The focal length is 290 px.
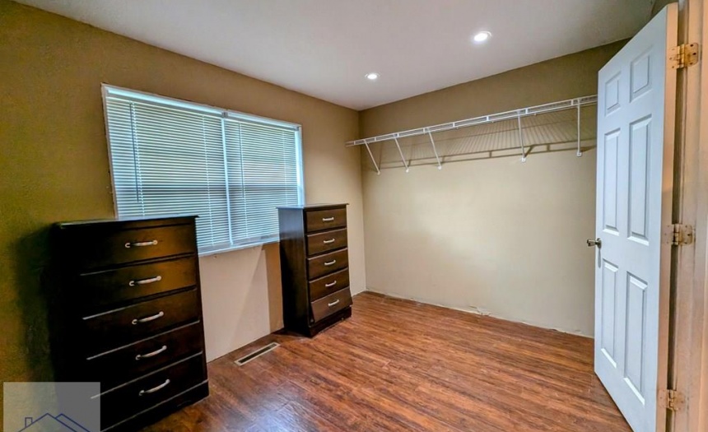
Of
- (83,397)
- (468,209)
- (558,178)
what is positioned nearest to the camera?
(83,397)

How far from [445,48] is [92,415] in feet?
10.5

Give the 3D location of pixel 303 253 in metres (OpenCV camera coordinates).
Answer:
(-0.46, 0.34, 2.67)

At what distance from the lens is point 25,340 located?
1596 millimetres

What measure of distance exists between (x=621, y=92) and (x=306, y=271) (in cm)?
250

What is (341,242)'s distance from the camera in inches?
118

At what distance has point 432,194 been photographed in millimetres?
3344

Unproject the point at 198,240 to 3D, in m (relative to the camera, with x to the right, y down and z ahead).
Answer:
(-1.24, 0.20, 2.34)

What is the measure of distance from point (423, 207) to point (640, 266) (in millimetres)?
2073

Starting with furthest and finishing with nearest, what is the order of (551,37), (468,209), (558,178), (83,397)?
1. (468,209)
2. (558,178)
3. (551,37)
4. (83,397)

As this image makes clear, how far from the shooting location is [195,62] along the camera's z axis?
7.55 ft

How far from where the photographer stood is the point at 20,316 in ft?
5.17

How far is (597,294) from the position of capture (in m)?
1.97

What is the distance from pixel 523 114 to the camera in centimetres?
251

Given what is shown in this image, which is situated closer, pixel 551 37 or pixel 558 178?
pixel 551 37

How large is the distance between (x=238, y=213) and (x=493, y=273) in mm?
2553

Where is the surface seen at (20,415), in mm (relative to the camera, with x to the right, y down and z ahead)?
(-1794, 1074, 1580)

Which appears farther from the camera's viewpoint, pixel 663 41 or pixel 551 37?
pixel 551 37

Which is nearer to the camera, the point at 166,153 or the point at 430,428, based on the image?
the point at 430,428

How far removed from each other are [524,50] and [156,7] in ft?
8.41

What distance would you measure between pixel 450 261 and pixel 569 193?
50.2 inches

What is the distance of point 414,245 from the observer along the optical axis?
3529 millimetres

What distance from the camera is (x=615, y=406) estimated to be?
1.72 metres
